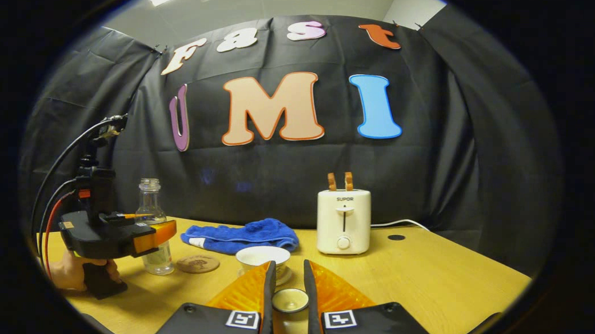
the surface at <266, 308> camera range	6.6cm
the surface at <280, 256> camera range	27.2cm
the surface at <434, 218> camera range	53.5cm
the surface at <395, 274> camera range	24.7cm
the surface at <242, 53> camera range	70.2cm
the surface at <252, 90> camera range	64.8cm
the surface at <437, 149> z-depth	54.4cm
